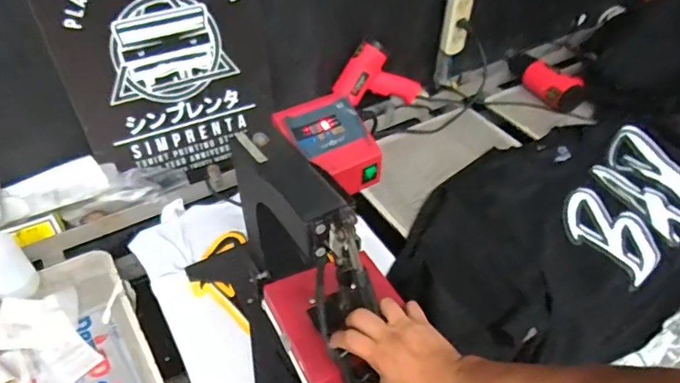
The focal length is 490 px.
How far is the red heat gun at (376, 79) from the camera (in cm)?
118.5
